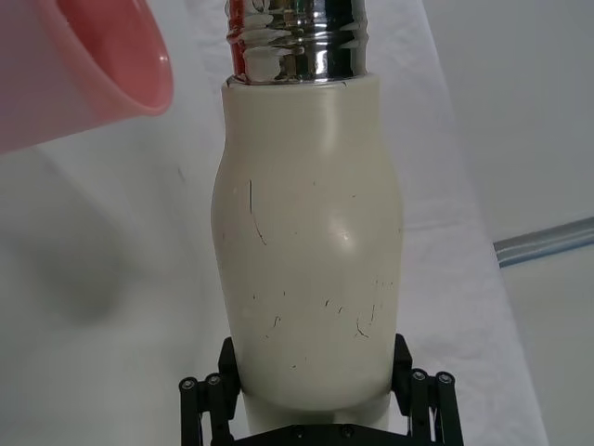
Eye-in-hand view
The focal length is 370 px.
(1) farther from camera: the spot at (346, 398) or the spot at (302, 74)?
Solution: spot at (346, 398)
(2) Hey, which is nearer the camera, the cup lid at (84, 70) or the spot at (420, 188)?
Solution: cup lid at (84, 70)
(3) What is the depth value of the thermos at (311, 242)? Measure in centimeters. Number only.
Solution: 10.6
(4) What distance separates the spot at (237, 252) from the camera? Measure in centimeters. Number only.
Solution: 11.4
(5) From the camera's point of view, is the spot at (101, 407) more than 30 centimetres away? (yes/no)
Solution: No
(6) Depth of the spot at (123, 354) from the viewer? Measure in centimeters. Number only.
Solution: 19.6
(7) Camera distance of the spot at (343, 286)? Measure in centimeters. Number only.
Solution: 11.3
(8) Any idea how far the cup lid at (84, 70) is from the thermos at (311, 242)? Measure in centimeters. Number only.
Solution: 7.9
